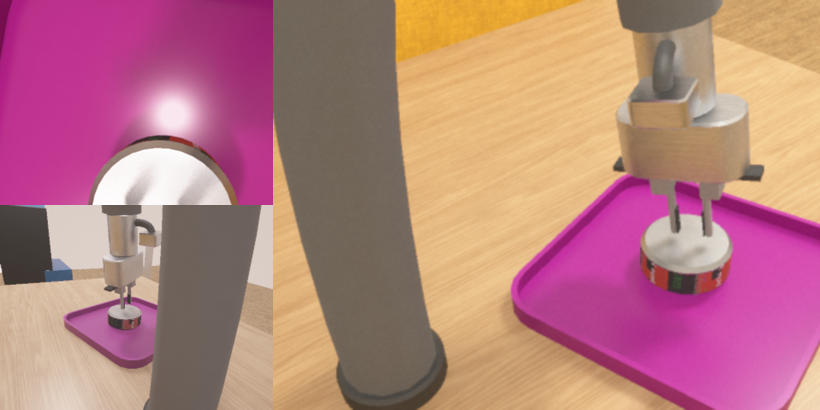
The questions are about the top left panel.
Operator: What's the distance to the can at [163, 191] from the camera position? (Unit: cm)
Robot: I'd estimate 16.0 cm.
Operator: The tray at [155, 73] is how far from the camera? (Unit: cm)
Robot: 19.6 cm, roughly.
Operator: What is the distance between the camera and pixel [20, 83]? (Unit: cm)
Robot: It's about 20.9 cm away.
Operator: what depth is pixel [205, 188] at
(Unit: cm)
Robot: About 15.7 cm from the camera.
